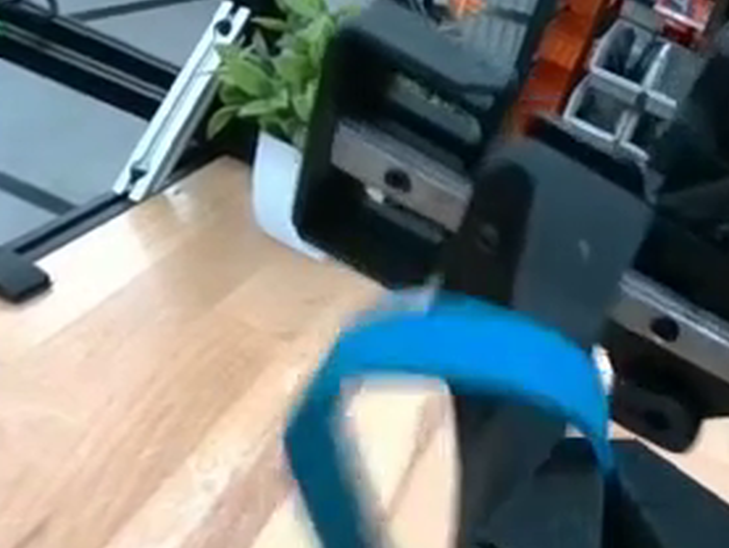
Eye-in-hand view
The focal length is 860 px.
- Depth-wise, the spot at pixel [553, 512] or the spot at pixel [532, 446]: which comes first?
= spot at pixel [553, 512]
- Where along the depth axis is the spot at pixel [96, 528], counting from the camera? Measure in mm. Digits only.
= 340
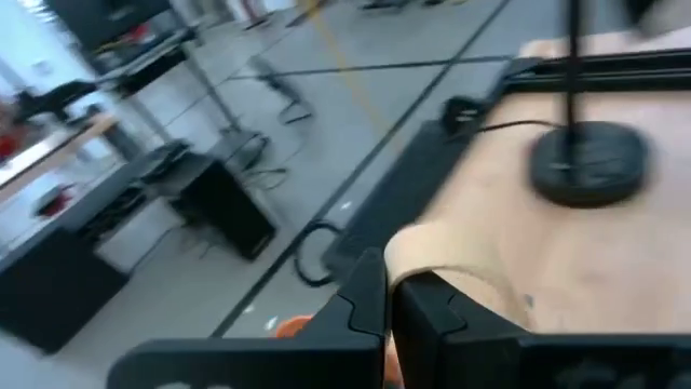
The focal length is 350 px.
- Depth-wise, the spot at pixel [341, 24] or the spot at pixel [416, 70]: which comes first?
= spot at pixel [416, 70]
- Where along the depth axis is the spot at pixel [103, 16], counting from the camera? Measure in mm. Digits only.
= 1918
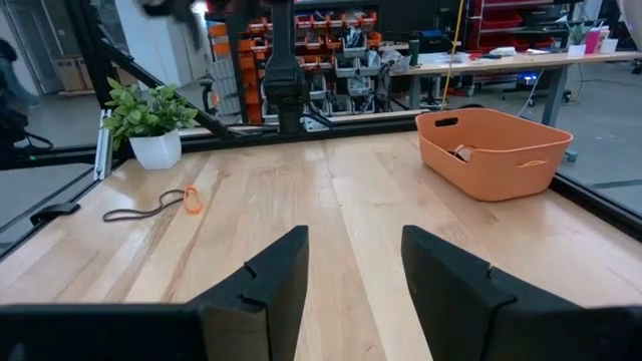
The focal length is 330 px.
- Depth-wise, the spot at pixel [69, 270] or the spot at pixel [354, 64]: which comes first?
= spot at pixel [69, 270]
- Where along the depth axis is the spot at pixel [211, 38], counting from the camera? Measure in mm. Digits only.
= 2407
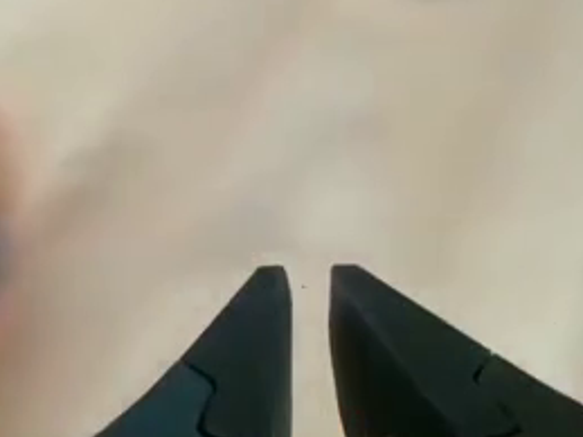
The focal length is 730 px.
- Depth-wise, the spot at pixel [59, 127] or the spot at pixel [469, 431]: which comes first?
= spot at pixel [469, 431]
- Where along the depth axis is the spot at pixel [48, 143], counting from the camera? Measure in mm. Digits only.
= 258
